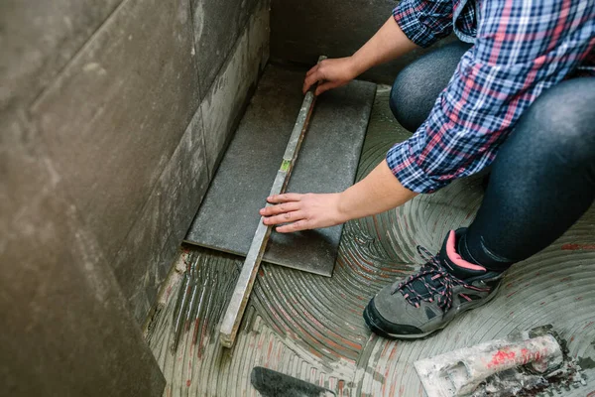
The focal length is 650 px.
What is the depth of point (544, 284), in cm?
124.0
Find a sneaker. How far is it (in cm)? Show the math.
Position in the image: (431, 295)
Opposite edges: (368, 327), (499, 272)
Apparent span = √((499 − 368)² + (327 − 272)²) = 142 px
Real span ≈ 25.0 cm
Distance from the camera = focal length × real span ÷ apparent span = 650 × 25.0 ÷ 142 = 114.4 cm
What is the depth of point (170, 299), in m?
1.187
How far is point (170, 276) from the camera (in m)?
1.214
